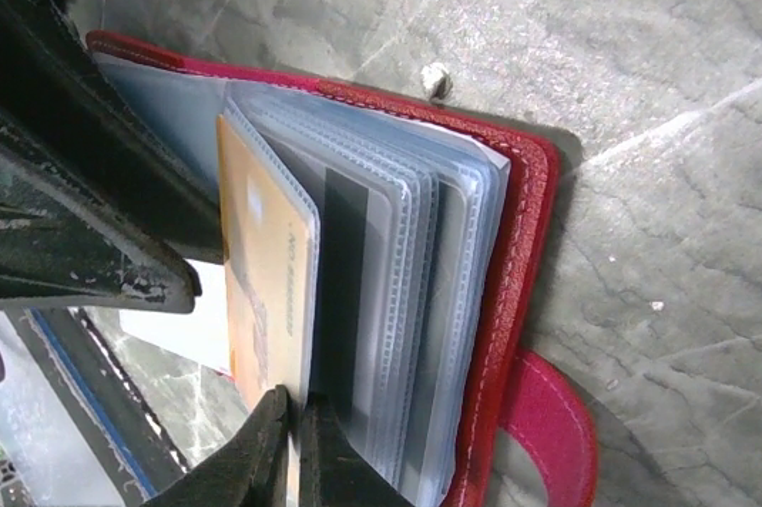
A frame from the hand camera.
Someone facing the camera is told to glance toward the red card holder seen at x=522, y=399. With 12 o'clock straight ahead, should they glance nearer 9 o'clock or 3 o'clock?

9 o'clock

Compared with the spot now at the image centre, does the red card holder seen at x=522, y=399 slip out of the picture earlier or later when the camera turns left?

Earlier

